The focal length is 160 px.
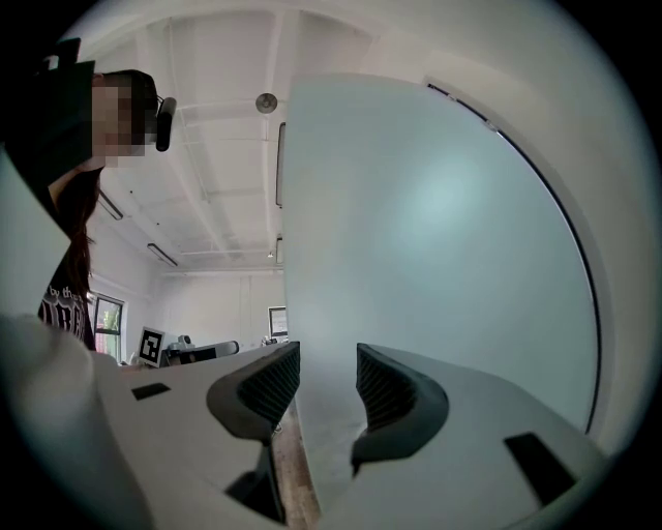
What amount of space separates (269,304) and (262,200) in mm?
3026

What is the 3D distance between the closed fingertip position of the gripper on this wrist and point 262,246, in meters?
4.93

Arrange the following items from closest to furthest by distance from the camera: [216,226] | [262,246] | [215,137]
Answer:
[215,137]
[216,226]
[262,246]

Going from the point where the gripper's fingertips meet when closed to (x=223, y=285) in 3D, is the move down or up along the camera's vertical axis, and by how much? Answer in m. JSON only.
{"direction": "down", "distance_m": 0.530}

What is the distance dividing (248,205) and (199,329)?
3.86m

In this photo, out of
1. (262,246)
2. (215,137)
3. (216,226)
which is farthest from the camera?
(262,246)

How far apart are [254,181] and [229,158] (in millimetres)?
628

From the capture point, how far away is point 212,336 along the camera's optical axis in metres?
3.73

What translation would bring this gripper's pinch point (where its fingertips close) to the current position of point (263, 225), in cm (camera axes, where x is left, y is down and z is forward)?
(164.2, -108.0, 358.2)

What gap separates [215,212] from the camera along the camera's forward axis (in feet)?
9.47

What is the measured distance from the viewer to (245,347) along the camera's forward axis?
3961 mm

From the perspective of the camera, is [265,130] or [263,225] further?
[263,225]

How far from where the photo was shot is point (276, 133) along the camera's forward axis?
182.1 cm

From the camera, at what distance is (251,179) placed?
2465 mm

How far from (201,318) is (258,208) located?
3.64 meters

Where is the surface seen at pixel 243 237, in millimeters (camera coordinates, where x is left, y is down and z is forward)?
(2328, -779, 3926)

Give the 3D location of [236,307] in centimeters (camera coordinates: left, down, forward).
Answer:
(276.6, 124.9, 420.2)

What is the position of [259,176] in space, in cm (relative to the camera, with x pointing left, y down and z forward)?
(125.1, -160.5, 244.4)

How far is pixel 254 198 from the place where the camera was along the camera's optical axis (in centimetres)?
287.0

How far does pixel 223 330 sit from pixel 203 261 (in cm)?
223.2

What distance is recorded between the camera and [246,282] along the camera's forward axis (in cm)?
451.2

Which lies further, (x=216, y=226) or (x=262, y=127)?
(x=216, y=226)

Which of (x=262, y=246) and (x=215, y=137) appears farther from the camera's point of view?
(x=262, y=246)

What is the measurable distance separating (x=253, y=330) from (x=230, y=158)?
4291 mm

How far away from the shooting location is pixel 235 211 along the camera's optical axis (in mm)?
3046

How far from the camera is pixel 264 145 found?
6.412 feet
